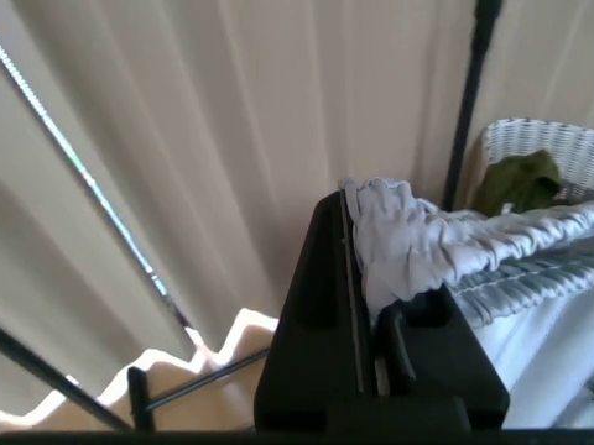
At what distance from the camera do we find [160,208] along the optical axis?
2.534 ft

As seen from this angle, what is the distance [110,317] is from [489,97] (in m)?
0.990

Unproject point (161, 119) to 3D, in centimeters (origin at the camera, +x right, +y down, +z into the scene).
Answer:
(-21.7, -16.8, 67.5)

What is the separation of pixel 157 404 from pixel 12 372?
32.1 cm

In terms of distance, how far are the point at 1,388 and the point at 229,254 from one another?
0.608 metres

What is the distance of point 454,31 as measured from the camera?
2.427 ft

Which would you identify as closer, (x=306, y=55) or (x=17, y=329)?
(x=306, y=55)

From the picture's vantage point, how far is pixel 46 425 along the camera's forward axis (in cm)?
105.2

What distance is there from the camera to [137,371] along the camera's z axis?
1.109m

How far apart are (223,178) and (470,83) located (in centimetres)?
44.3

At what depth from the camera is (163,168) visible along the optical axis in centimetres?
74.1

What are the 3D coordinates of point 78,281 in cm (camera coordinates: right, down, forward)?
(-44.2, 11.9, 85.9)

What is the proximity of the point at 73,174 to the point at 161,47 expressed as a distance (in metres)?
0.232

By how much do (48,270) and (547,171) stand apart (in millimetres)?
905

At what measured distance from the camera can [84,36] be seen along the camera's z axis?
1.847 feet

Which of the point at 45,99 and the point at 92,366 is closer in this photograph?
the point at 45,99

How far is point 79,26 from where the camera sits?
55.4 centimetres

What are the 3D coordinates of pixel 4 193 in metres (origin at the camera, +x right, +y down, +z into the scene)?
(-0.464, -0.047, 0.681)

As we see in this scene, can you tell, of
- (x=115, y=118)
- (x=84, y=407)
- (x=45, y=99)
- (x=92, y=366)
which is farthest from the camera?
(x=92, y=366)

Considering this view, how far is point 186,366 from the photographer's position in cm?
110.7

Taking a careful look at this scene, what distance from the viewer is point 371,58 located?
2.464 feet

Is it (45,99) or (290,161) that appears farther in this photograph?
(290,161)

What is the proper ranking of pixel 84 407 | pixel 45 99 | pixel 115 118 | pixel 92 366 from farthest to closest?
pixel 92 366
pixel 84 407
pixel 115 118
pixel 45 99
